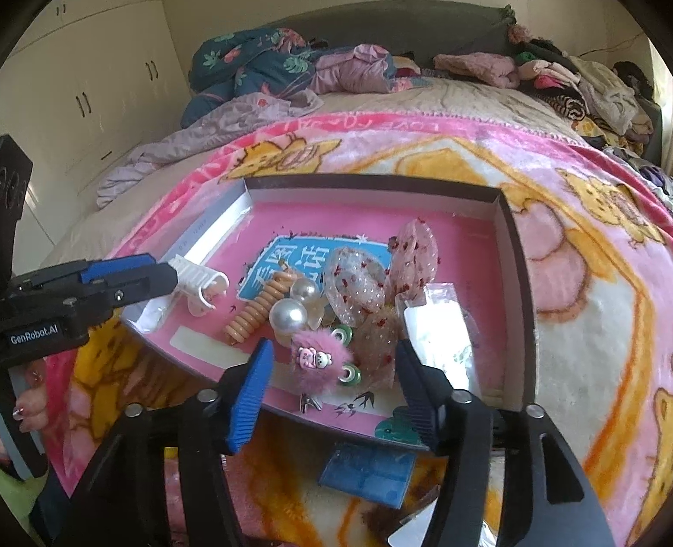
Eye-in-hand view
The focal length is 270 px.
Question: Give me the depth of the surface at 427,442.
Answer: about 6.8cm

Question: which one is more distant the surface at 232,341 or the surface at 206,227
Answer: the surface at 206,227

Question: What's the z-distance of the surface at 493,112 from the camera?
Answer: about 57.6cm

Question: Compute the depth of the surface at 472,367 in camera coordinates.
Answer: about 12.8cm

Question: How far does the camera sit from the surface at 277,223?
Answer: about 28.4cm

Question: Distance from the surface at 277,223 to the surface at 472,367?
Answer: about 23.6cm

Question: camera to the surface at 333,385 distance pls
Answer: about 13.3cm

